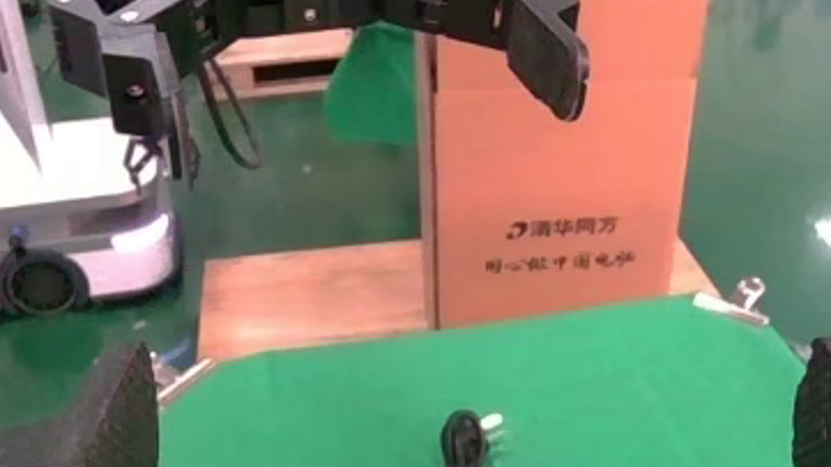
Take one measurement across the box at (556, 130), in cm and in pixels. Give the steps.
Actual span ≈ 39.1 cm
Opposite edges: (423, 132), (690, 128)
Apparent span = √((690 - 423)² + (132 - 128)²) = 267 px
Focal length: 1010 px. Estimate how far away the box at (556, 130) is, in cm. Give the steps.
Distance = focal length × actual span / apparent span = 1010 × 39.1 / 267 = 147.9 cm
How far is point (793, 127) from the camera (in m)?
2.663
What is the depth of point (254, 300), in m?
2.131
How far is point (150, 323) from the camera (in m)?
2.148
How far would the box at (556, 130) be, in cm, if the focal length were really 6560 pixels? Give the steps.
Distance = focal length × actual span / apparent span = 6560 × 39.1 / 267 = 960.7 cm
